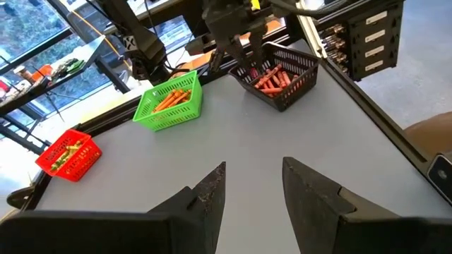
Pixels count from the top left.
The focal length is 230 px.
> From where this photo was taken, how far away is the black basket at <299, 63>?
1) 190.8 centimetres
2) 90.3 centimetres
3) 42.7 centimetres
3
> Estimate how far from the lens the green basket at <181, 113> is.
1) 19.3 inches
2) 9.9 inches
1
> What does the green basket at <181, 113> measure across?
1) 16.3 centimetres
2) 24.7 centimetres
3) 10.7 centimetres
1
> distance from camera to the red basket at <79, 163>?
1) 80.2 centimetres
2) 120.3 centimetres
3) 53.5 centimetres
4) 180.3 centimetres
3
